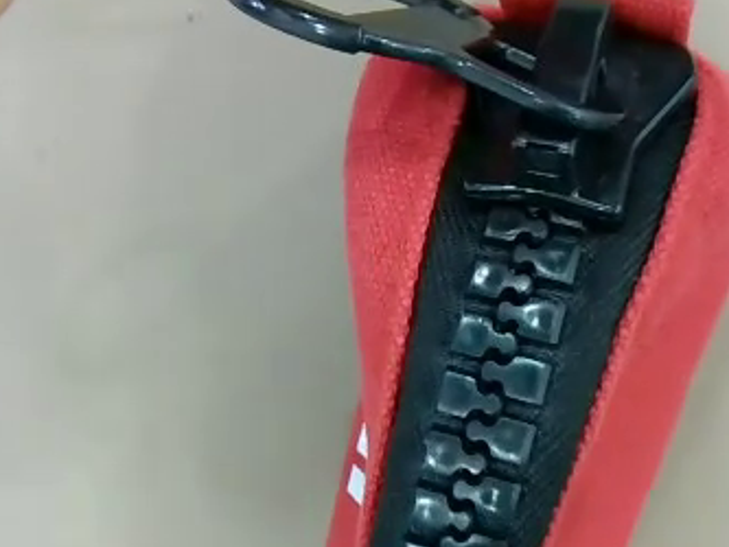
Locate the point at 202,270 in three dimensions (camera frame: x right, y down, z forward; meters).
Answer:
(-0.044, -0.001, 0.215)

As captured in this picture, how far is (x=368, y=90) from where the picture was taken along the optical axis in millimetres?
115

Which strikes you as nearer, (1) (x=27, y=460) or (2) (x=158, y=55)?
(2) (x=158, y=55)

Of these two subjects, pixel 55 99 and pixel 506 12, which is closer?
pixel 506 12

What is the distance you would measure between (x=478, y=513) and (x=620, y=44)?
0.219 feet

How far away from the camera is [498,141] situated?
10.0 cm

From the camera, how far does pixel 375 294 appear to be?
0.106 m

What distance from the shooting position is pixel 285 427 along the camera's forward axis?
8.59 inches

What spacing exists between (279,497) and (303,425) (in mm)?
25

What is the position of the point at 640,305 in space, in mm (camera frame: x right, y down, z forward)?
(35, 4, 98)

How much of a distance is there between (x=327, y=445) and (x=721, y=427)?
107mm

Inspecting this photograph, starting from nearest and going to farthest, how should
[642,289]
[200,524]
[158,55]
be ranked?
[642,289] → [158,55] → [200,524]

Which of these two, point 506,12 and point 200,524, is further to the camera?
point 200,524

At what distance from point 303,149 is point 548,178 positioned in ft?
0.370

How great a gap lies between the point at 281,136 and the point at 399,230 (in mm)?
106

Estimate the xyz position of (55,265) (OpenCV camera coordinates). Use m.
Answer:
(-0.092, -0.004, 0.226)

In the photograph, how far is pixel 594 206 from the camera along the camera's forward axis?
9.7 cm

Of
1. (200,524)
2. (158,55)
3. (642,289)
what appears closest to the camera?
(642,289)

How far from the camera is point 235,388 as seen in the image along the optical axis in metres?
0.219

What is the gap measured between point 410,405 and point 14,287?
0.573 feet

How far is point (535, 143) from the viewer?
3.86 inches

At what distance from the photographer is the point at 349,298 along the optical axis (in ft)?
0.677

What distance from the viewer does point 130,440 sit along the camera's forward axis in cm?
23.2
